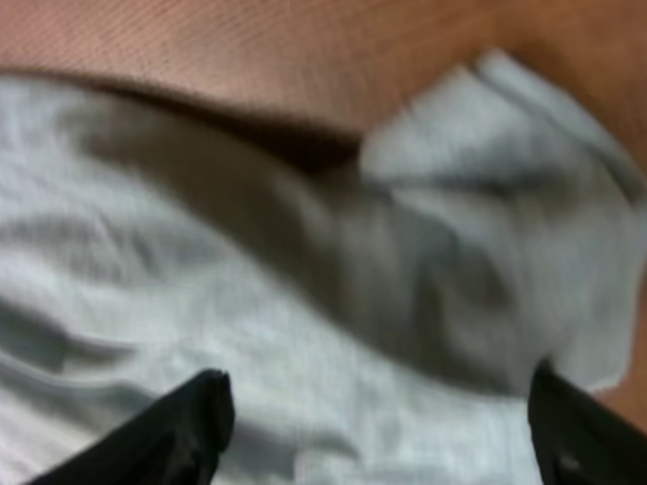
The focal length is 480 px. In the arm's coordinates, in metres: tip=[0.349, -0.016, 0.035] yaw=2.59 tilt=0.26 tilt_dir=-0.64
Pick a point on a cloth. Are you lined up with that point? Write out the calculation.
Cloth: pixel (136, 256)
Where the gripper would land: (414, 300)
Offset right in the picture ≈ -0.089 m
Offset up in the picture ≈ -0.001 m
Picture right, in the arm's axes = (cos(yaw), sin(yaw)) = (cos(2.59), sin(2.59)) = (-0.852, 0.524)
Picture up, in the arm's axes = (-sin(yaw), cos(yaw)) = (-0.524, -0.852)
Move = offset right × picture right + offset up × picture up = -0.089 × (-0.852, 0.524) + (-0.001) × (-0.524, -0.852) = (0.076, -0.046) m
New position = tip + move = (0.349, -0.016) + (0.076, -0.046) = (0.425, -0.062) m
Length of the move = √(0.076² + (-0.046)²) = 0.089 m
Lined up (within 0.02 m)? 0.089 ≥ 0.02, so no
